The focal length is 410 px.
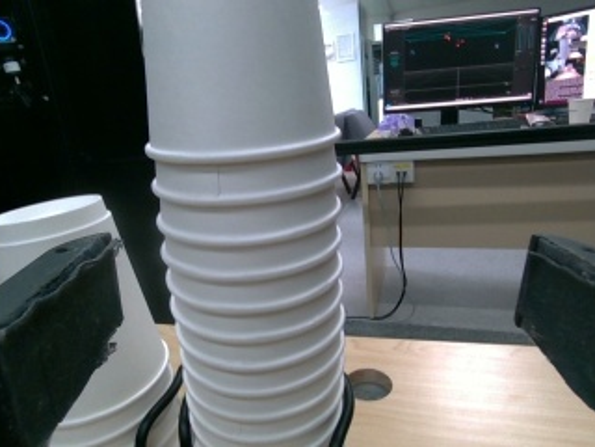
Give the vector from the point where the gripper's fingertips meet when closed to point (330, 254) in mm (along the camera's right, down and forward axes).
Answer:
(9, 7, 66)

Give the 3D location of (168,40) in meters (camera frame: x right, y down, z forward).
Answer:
(-0.047, -0.067, 0.144)

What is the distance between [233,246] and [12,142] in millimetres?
1433

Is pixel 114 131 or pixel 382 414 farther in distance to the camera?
pixel 114 131

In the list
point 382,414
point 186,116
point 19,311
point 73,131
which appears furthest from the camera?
point 73,131

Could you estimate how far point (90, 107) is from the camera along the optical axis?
1.368 meters

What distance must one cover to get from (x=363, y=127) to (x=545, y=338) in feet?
11.194

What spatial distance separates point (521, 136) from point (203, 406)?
1115 millimetres

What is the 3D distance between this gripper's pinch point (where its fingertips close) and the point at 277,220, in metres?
0.047

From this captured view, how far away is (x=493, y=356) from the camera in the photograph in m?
0.445

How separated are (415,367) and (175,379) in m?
0.283

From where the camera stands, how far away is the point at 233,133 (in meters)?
0.146

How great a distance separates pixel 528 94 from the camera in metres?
1.687

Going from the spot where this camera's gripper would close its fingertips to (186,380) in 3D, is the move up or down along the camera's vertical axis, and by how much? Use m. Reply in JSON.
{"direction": "down", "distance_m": 0.072}

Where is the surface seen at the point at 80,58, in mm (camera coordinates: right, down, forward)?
(-726, -552, 1319)

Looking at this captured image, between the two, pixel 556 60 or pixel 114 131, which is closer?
pixel 114 131

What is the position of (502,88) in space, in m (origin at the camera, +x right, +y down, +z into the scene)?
(0.846, -0.556, 1.687)

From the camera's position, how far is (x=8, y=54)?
1202 millimetres

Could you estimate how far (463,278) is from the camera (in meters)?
2.024

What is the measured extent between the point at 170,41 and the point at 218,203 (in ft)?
0.200

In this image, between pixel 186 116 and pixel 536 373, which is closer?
pixel 186 116

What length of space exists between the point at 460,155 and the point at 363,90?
3268mm

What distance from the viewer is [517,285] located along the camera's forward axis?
1.909 meters

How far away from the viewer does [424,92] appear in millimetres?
1698

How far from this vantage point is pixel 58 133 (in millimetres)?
1307

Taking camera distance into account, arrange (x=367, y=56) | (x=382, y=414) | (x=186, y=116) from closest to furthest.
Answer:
(x=186, y=116), (x=382, y=414), (x=367, y=56)

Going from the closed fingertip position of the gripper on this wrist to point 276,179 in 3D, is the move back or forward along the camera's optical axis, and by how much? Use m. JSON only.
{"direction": "forward", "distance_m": 0.041}
